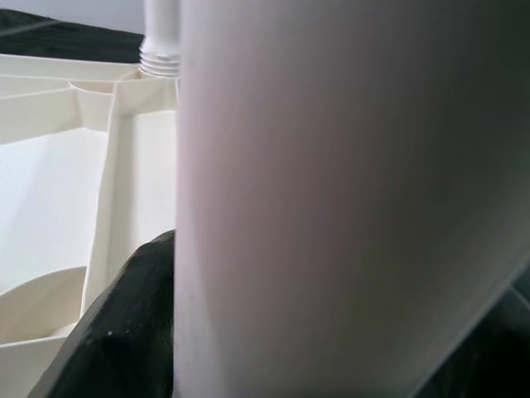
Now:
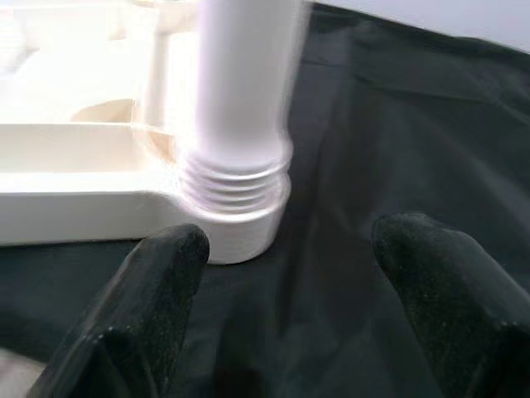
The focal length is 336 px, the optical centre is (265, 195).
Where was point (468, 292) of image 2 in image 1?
on the gripper
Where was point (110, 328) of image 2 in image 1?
on the gripper
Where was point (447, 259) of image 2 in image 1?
on the gripper
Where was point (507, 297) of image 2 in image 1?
on the gripper
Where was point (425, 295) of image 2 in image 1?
on the gripper
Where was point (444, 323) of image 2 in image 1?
on the gripper
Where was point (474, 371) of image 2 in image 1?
on the gripper
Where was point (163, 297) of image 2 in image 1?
on the gripper
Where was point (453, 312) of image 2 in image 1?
on the gripper
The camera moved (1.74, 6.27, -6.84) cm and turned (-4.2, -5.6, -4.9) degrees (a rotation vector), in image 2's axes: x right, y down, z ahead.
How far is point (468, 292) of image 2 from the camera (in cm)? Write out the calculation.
Same point in image 1: it moves with the camera, so can't triangulate
Depth by eye ≈ 6.2 cm
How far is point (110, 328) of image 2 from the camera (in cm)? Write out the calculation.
Same point in image 1: it moves with the camera, so can't triangulate
Depth by eye ≈ 5.7 cm
